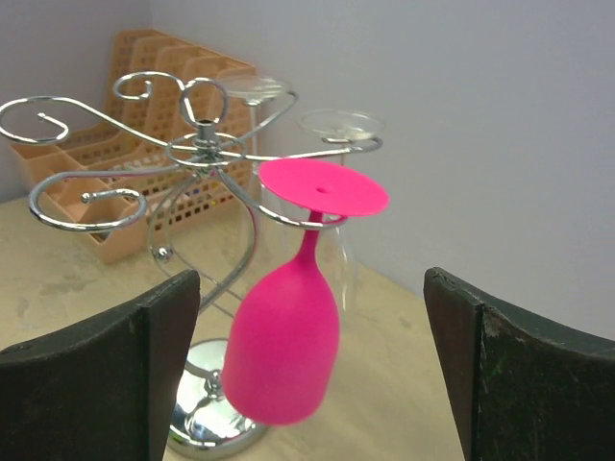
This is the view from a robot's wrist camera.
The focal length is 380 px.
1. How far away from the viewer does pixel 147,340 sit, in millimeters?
104 mm
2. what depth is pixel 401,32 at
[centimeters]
49.9 cm
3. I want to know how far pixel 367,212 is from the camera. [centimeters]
19.4 cm
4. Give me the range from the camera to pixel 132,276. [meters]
0.595 m
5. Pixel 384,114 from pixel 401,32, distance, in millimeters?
111 mm
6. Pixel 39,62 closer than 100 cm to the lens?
Yes
